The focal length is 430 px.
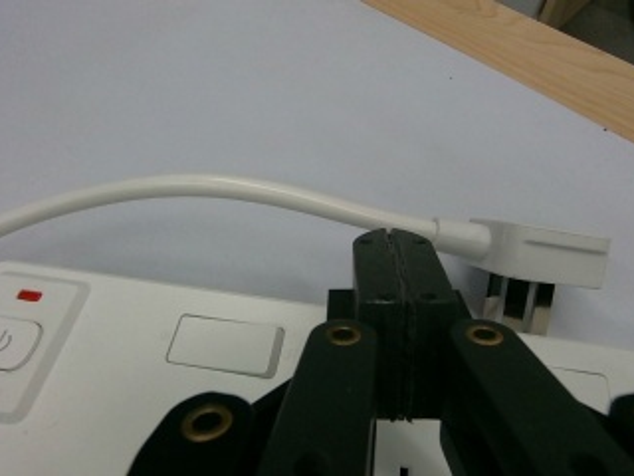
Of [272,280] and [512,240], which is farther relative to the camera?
[272,280]

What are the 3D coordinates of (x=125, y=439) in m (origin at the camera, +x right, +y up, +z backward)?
(-0.046, -0.049, -0.107)

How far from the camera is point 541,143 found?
0.618 feet

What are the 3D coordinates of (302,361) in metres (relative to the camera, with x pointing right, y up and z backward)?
(-0.002, -0.019, -0.067)

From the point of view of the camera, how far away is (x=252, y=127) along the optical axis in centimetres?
20.0

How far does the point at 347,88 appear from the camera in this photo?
0.213m

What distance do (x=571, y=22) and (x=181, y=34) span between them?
4.939ft

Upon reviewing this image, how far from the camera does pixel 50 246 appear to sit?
168 mm

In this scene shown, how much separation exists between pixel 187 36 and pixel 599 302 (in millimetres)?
236

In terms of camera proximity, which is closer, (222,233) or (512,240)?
(512,240)

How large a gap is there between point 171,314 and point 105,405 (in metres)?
0.027

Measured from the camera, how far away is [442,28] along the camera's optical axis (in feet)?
0.902

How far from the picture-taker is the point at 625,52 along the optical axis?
1221mm

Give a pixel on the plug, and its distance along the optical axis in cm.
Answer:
[549,250], 11.9 cm

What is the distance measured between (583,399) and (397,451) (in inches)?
2.17

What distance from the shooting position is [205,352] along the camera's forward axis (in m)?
0.118

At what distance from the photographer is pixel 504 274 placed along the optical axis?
4.82 inches

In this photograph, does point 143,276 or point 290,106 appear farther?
point 290,106
